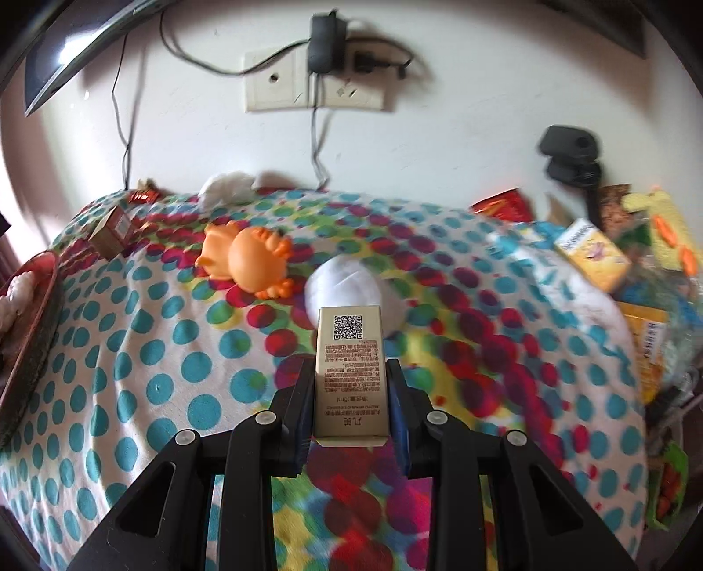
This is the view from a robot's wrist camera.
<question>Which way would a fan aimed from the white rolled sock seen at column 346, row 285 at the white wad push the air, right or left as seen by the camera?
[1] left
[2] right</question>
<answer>1</answer>
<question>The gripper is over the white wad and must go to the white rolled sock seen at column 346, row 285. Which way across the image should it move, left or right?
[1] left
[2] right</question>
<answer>2</answer>
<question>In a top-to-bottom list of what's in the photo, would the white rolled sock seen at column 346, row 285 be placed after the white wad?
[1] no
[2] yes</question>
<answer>2</answer>
